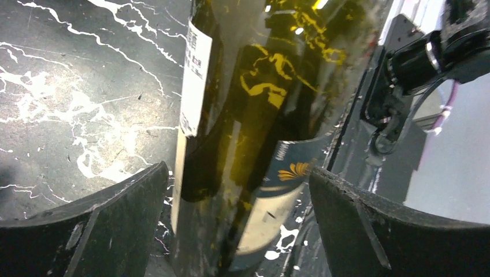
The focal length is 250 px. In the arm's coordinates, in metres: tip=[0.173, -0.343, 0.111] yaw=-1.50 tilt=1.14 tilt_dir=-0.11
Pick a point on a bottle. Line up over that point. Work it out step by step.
Bottle: pixel (278, 52)
Spot straight below the gripper: (236, 170)
Offset right in the picture: about -0.016 m (measured parallel to the ground, though from here the point appears right of the landing spot)
Offset up in the picture: about 0.028 m
Picture right, in the arm's axes = (cos(yaw), sin(yaw)) = (cos(-1.50), sin(-1.50)) = (0.071, -0.997)
Picture up, in the arm's axes = (-sin(yaw), cos(yaw)) = (0.997, 0.071)
Move = offset right * picture right + offset up * picture up = -0.016 * (0.071, -0.997) + 0.028 * (0.997, 0.071) = (0.027, 0.018) m
Target = tip + move = (0.173, -0.343) + (0.027, 0.018) = (0.200, -0.325) m
Length of the move = sqrt(0.027^2 + 0.018^2) = 0.032 m
Lined up before the move (within 0.02 m)? 0.032 >= 0.02, so no
